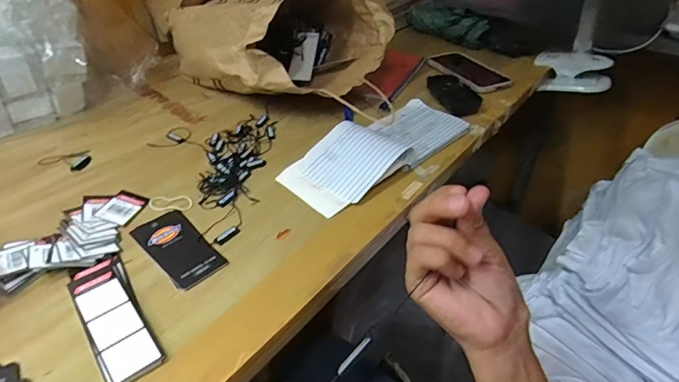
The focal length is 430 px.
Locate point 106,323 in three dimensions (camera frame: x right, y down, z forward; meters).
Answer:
(-0.189, 0.107, 0.346)

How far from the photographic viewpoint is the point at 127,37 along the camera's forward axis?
0.658 m

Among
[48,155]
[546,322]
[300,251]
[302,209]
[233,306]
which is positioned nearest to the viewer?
[233,306]

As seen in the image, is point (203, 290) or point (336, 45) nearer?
point (203, 290)

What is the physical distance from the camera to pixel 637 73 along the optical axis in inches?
30.58

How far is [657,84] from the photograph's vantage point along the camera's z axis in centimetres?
78.8

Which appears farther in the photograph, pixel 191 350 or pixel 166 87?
pixel 166 87

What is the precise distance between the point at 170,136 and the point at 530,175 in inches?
37.05

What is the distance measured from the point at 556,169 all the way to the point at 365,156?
80.6 centimetres

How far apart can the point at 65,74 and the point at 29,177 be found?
0.155 meters

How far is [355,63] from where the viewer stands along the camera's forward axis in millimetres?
679

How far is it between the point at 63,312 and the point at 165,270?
0.280ft

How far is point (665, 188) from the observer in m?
0.701

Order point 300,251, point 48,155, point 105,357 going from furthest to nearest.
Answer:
point 48,155 → point 300,251 → point 105,357

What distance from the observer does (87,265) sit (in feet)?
1.296

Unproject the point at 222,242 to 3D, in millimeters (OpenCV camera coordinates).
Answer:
(-120, 53, 435)

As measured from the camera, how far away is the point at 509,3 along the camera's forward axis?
0.921 m

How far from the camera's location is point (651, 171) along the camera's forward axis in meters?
0.746

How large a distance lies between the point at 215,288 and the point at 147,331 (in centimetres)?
6.6

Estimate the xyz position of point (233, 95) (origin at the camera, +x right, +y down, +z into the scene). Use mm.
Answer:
(-172, -155, 690)

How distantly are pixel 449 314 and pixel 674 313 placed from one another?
0.550m

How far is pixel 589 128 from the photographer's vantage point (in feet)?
3.122

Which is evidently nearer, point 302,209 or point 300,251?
point 300,251
